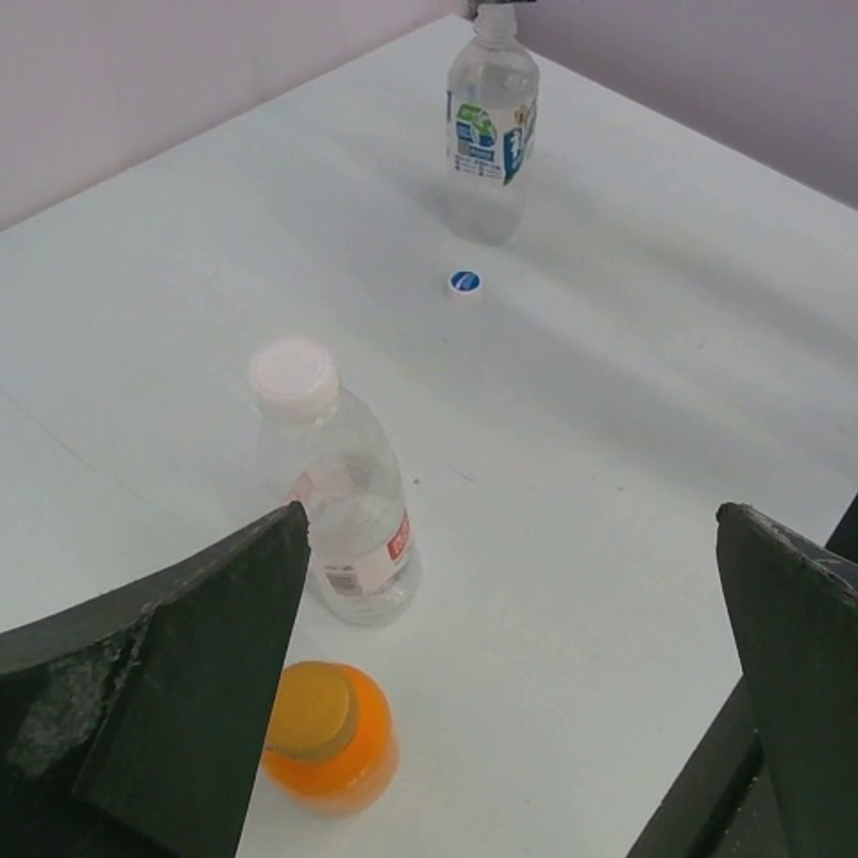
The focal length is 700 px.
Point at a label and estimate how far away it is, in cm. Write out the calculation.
Pixel: (490, 142)
Opposite edges: (446, 137), (532, 143)
Size in the image = sqrt((532 - 446)**2 + (143 - 137)**2) = 86 px
Physical size ~ 7.1 cm
Distance from the camera = focal length * physical size / size in the image = 700 * 7.1 / 86 = 57.8 cm
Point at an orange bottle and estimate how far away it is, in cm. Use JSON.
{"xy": [331, 751], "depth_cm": 29.9}
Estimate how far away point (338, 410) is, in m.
0.287
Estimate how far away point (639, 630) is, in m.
0.449
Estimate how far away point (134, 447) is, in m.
0.503
